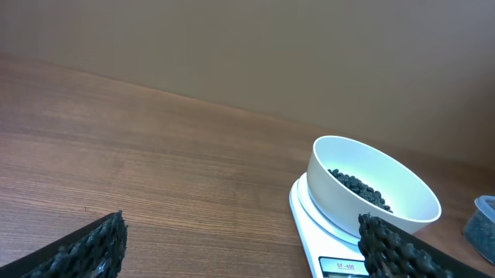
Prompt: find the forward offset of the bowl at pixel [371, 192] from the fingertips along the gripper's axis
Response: ~22.4 cm.

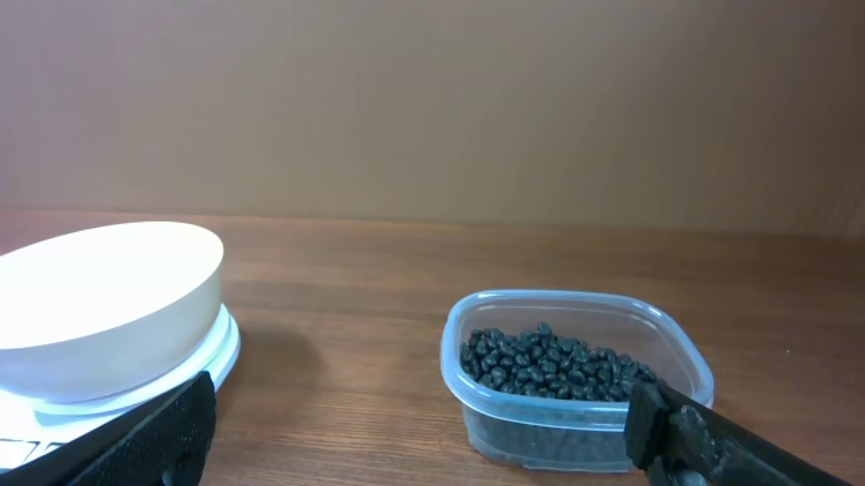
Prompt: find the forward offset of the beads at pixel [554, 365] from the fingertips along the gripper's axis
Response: ~15.6 cm.

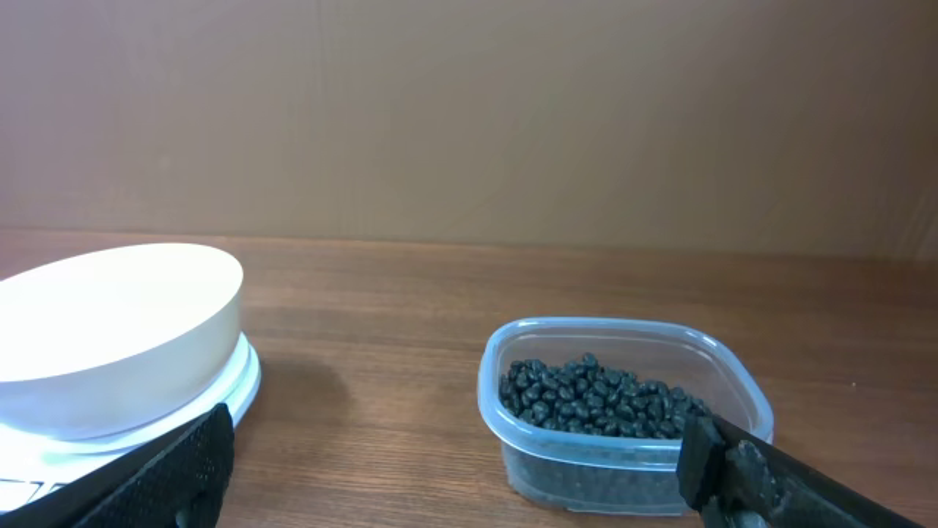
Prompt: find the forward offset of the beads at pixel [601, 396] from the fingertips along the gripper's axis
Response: ~15.8 cm.

